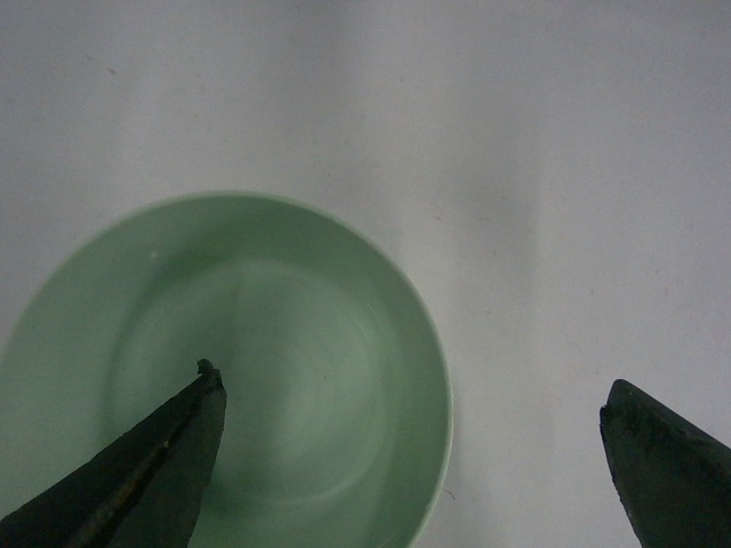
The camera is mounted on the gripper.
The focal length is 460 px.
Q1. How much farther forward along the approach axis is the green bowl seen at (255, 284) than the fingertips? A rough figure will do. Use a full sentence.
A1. For the fingertips to be even with the green bowl seen at (255, 284), the arm must advance 6 cm.

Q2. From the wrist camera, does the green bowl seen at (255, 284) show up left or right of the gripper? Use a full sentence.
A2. The green bowl seen at (255, 284) is positioned to the gripper's left.

